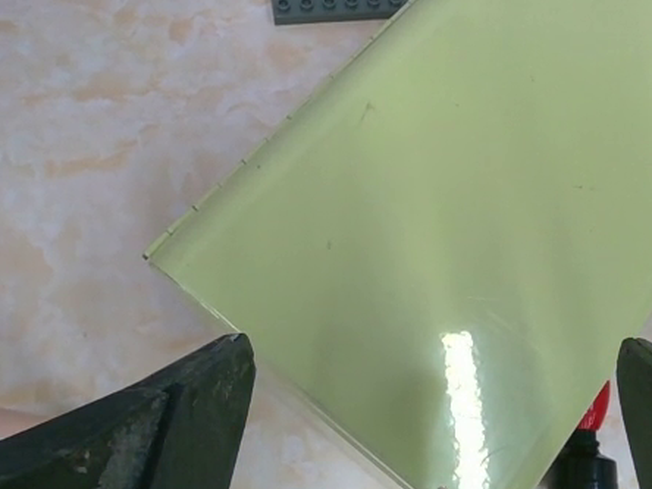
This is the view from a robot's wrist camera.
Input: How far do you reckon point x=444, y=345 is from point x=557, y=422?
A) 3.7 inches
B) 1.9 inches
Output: B)
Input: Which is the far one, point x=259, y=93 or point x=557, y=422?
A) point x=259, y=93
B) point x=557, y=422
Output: A)
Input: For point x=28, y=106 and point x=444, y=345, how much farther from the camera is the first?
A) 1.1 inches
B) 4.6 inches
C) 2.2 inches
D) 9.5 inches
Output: D)
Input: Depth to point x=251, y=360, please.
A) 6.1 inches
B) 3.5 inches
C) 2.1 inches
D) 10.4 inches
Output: A)
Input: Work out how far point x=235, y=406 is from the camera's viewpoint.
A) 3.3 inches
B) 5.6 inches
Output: B)
